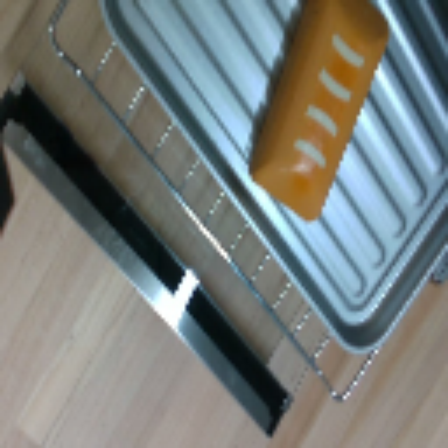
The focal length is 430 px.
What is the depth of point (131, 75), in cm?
28.5
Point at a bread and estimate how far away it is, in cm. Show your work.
Position in the image: (316, 103)
Edge pixels: (278, 88), (354, 116)
Apparent span = √((354 − 278)² + (116 − 88)²) = 81 px
Physical span ≈ 4.6 cm
Depth = focal length × physical span / apparent span = 430 × 4.6 / 81 = 24.4 cm
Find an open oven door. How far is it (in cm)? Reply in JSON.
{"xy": [159, 281], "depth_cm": 32.1}
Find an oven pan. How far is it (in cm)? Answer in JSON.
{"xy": [211, 124], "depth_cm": 26.9}
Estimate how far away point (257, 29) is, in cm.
26.5
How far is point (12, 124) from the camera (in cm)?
27.6
